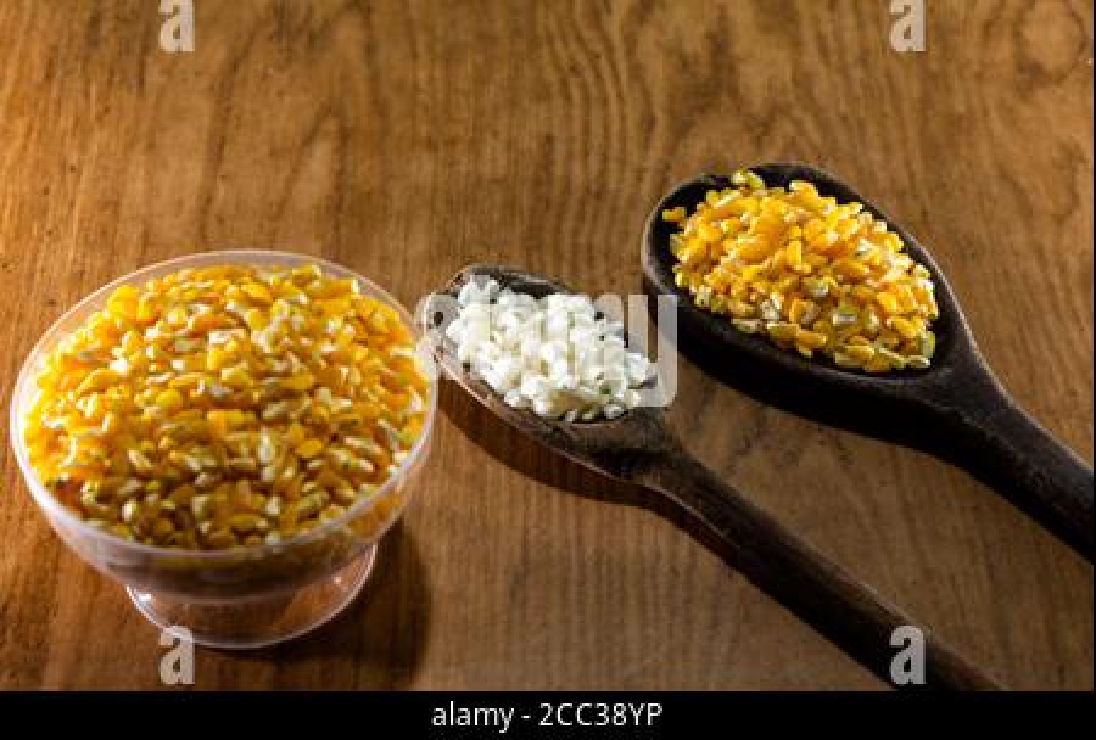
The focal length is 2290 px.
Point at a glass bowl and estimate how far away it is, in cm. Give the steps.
Pixel: (239, 573)
Edge pixels: (45, 334), (337, 612)
Size in the image = sqrt((337 - 45)^2 + (612 - 334)^2) = 403 px
Actual size ≈ 10.3 cm
Depth = focal length * actual size / size in the image = 2290 * 10.3 / 403 = 58.5 cm
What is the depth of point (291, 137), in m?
0.76
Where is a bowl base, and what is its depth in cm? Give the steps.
Pixel: (259, 612)
Edge pixels: (154, 624), (359, 592)
Size in the image = sqrt((359 - 154)^2 + (624 - 592)^2) = 207 px
Actual size ≈ 5.6 cm
Depth = focal length * actual size / size in the image = 2290 * 5.6 / 207 = 62.0 cm
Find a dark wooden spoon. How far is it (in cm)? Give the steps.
Pixel: (705, 505)
Edge pixels: (427, 300), (997, 685)
Size in the image = sqrt((997 - 427)^2 + (685 - 300)^2) = 688 px
Actual size ≈ 18.6 cm
Depth = focal length * actual size / size in the image = 2290 * 18.6 / 688 = 61.9 cm
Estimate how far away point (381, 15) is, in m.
0.81
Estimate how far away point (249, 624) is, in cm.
61.3
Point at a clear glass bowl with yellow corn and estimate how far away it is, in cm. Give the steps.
Pixel: (230, 436)
Edge pixels: (20, 461), (434, 412)
Size in the image = sqrt((434 - 20)^2 + (461 - 412)^2) = 417 px
Actual size ≈ 10.6 cm
Depth = focal length * actual size / size in the image = 2290 * 10.6 / 417 = 58.2 cm
